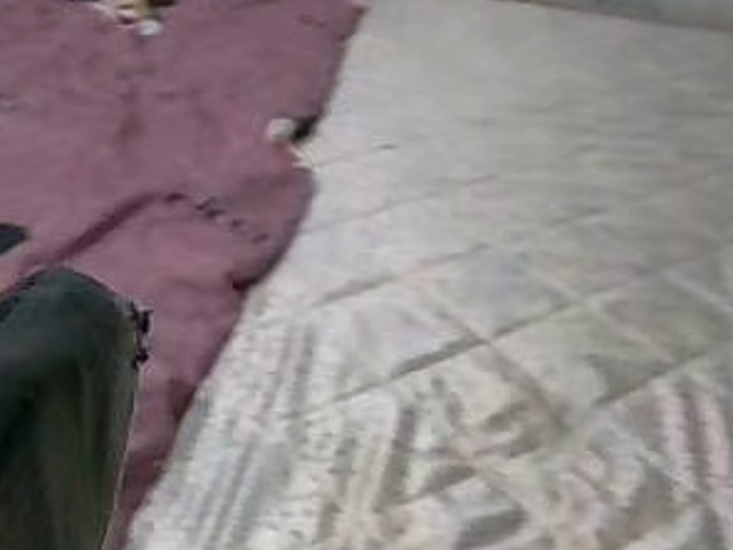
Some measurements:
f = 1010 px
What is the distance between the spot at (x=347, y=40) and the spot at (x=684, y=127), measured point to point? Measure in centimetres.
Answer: 40.2 cm.
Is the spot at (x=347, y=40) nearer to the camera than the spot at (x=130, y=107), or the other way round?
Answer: The spot at (x=130, y=107).
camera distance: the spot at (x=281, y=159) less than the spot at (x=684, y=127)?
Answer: Yep.
